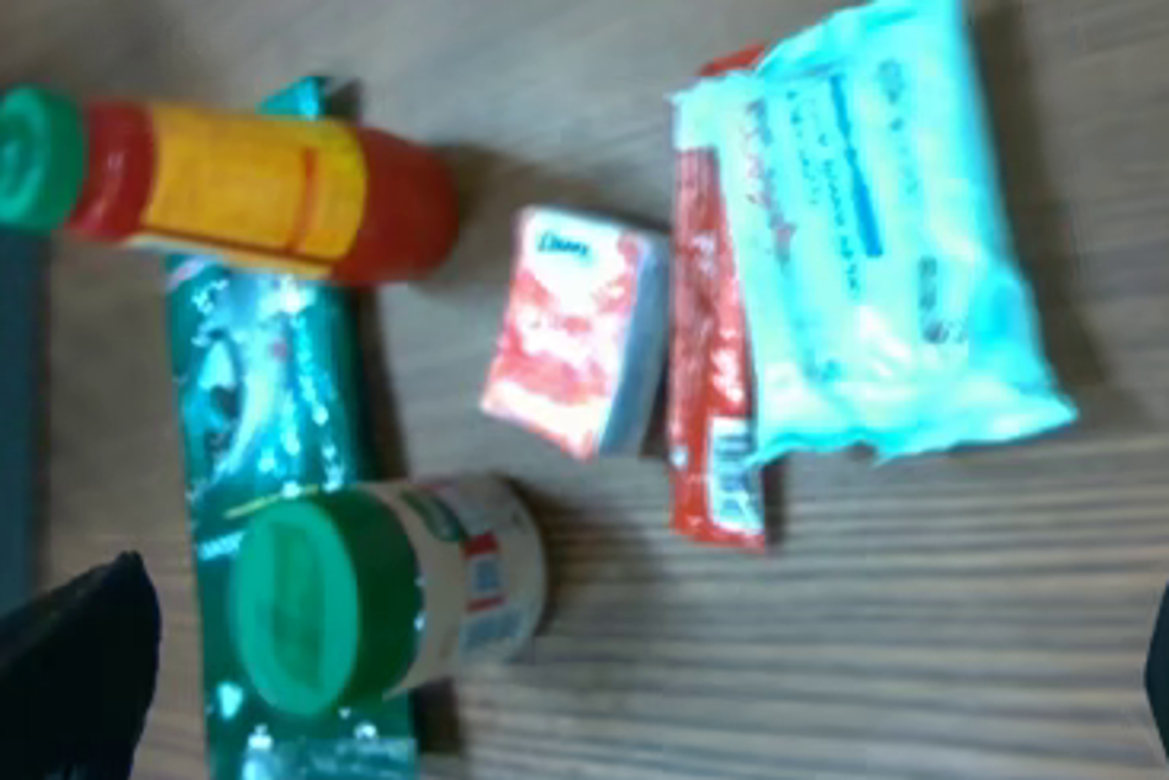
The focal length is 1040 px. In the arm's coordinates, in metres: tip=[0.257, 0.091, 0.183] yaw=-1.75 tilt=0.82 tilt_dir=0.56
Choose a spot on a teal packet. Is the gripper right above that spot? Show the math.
Teal packet: at (262, 335)
Spot straight below the gripper: (1120, 476)
Error right in the picture ~ -0.334 m
Error up in the picture ~ 0.039 m
Picture right, in the arm's axes = (cos(yaw), sin(yaw)) = (cos(-1.75), sin(-1.75)) = (-0.178, -0.984)
Picture up, in the arm's axes = (-sin(yaw), cos(yaw)) = (0.984, -0.178)
Move = error right * picture right + error up * picture up = -0.334 * (-0.178, -0.984) + 0.039 * (0.984, -0.178) = (0.098, 0.322) m
Target = tip + move = (0.257, 0.091) + (0.098, 0.322) = (0.355, 0.413) m
Distance to move = sqrt(0.098**2 + 0.322**2) = 0.337 m
Lined up (within 0.02 m)? 0.337 >= 0.02, so no
